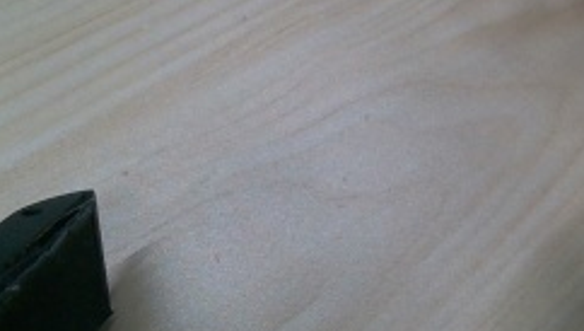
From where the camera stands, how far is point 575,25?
0.152m

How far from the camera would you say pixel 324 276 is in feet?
0.388

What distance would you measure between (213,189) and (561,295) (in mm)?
85

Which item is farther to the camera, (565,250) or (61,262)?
(565,250)

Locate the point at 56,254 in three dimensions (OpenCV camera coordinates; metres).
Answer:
(-0.034, 0.013, 0.078)

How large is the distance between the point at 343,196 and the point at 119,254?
0.055 m

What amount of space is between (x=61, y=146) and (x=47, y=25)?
4.0cm

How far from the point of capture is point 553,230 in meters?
0.124

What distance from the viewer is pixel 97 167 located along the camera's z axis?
13.1 cm

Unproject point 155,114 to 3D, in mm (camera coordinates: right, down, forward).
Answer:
(-35, -13, 138)

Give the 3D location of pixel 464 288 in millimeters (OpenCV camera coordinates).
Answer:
(40, 28, 117)

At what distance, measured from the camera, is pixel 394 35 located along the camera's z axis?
0.492 ft

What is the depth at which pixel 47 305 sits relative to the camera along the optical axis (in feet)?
0.246

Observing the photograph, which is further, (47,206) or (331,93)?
(331,93)

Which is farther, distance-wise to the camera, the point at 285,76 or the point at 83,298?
the point at 285,76

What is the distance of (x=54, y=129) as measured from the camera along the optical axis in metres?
0.136

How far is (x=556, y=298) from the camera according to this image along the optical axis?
117 millimetres

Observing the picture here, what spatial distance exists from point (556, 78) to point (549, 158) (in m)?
0.026

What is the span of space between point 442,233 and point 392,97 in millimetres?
39

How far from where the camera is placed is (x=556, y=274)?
11.9 cm

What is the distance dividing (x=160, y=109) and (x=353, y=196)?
55mm
